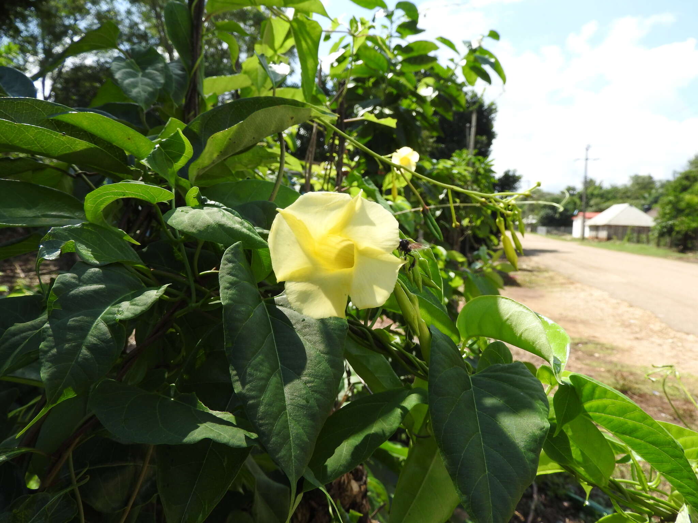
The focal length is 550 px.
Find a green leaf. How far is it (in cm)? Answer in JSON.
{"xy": [279, 365], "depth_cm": 23.2}
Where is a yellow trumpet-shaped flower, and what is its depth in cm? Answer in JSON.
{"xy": [334, 252], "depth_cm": 23.5}
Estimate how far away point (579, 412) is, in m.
0.28
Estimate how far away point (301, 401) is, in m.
0.22
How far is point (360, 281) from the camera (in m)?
0.22
